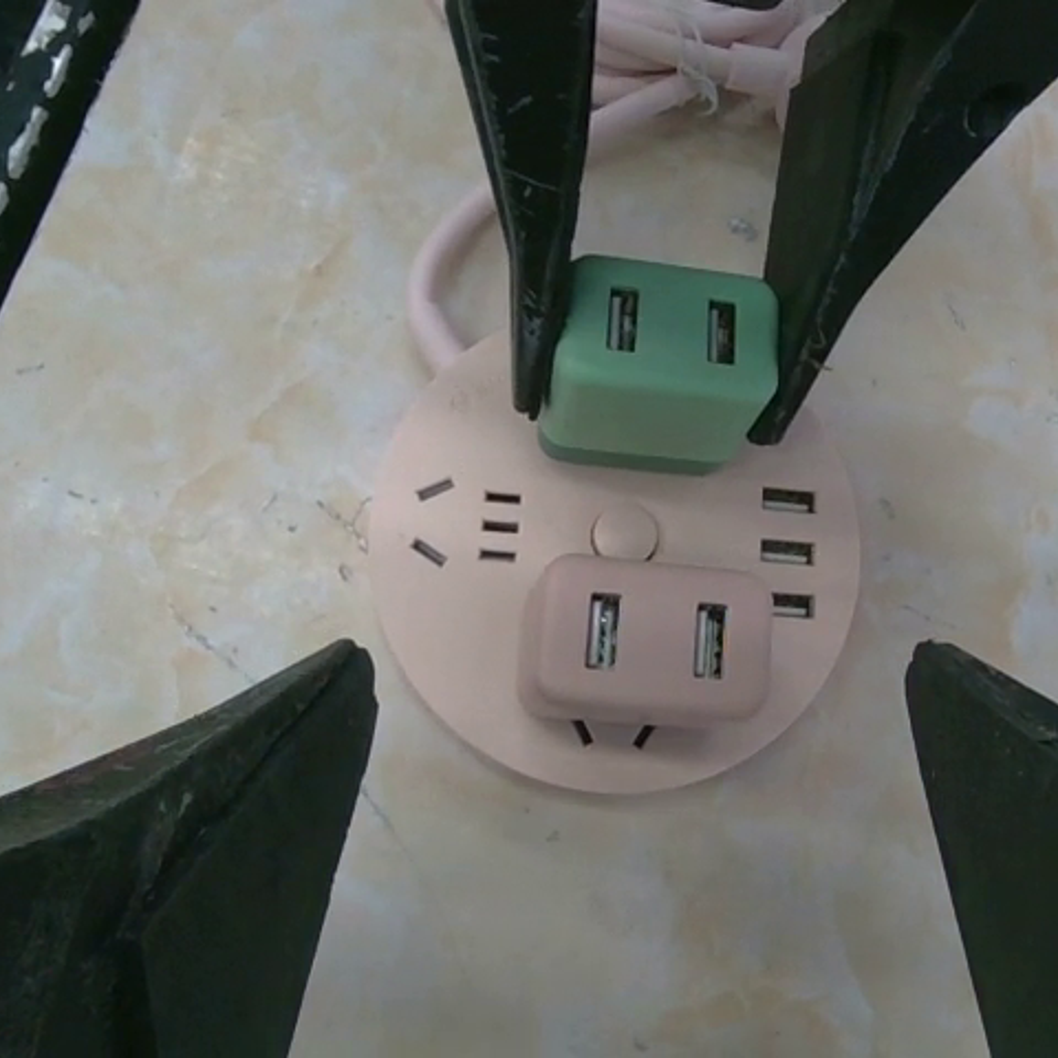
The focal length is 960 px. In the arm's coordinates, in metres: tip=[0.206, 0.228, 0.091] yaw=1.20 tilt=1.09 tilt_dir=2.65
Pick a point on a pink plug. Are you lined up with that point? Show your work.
Pink plug: pixel (646, 640)
Spot straight below the gripper: (627, 673)
Error right in the image ~ 0.003 m
Error up in the image ~ 0.006 m
Image right, in the arm's axes = (cos(yaw), sin(yaw)) = (cos(1.20), sin(1.20)) = (0.362, 0.932)
Image up, in the arm's axes = (-sin(yaw), cos(yaw)) = (-0.932, 0.362)
Move = error right * image right + error up * image up = 0.003 * (0.362, 0.932) + 0.006 * (-0.932, 0.362) = (-0.005, 0.005) m
New position = tip + move = (0.206, 0.228) + (-0.005, 0.005) = (0.201, 0.233) m
Distance to move = sqrt((-0.005)**2 + 0.005**2) = 0.007 m
Lined up (within 0.02 m)? 0.007 < 0.02, so yes
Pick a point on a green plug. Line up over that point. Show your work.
Green plug: pixel (651, 364)
Spot straight below the gripper: (627, 673)
Error right in the image ~ 0.002 m
Error up in the image ~ 0.053 m
Image right, in the arm's axes = (cos(yaw), sin(yaw)) = (cos(1.20), sin(1.20)) = (0.362, 0.932)
Image up, in the arm's axes = (-sin(yaw), cos(yaw)) = (-0.932, 0.362)
Move = error right * image right + error up * image up = 0.002 * (0.362, 0.932) + 0.053 * (-0.932, 0.362) = (-0.049, 0.021) m
New position = tip + move = (0.206, 0.228) + (-0.049, 0.021) = (0.157, 0.249) m
Distance to move = sqrt((-0.049)**2 + 0.021**2) = 0.053 m
Lined up before moving (within 0.02 m)? 0.053 >= 0.02, so no
